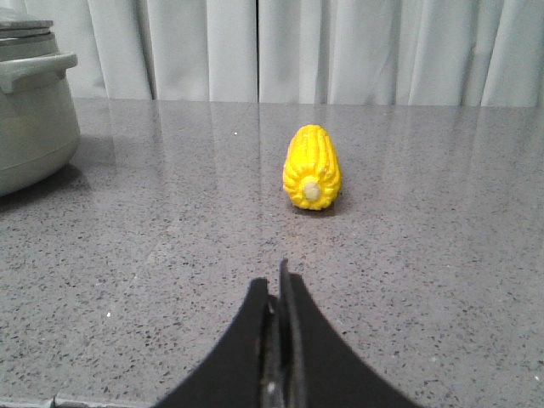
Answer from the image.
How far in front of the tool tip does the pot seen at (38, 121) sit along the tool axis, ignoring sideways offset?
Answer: 27.0 centimetres or so.
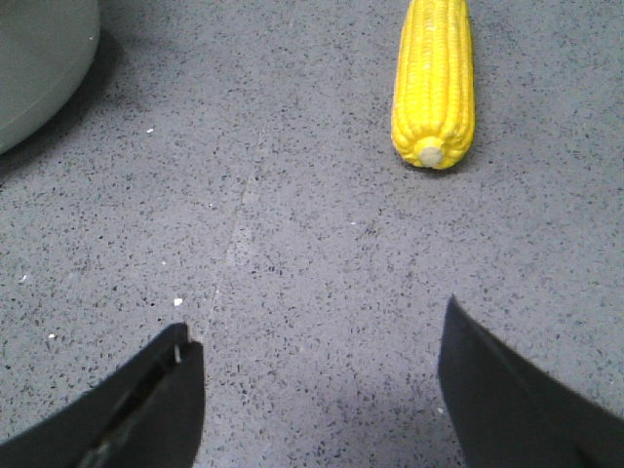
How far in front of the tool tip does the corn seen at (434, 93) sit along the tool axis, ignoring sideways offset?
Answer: 19.3 centimetres or so.
